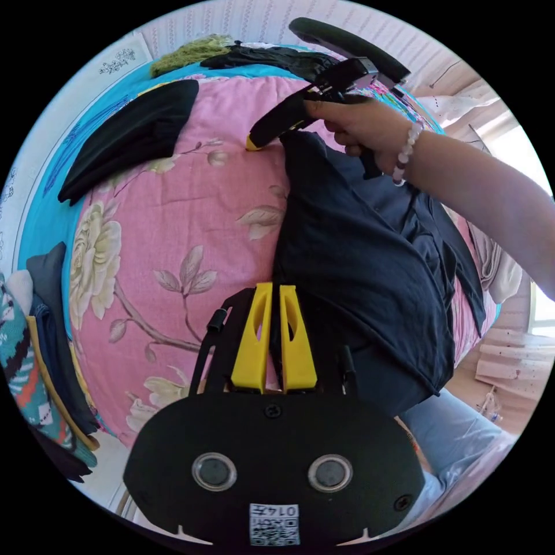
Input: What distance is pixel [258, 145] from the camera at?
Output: 15.9cm
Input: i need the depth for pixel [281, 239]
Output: 16.6cm
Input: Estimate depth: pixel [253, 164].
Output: 17.5cm
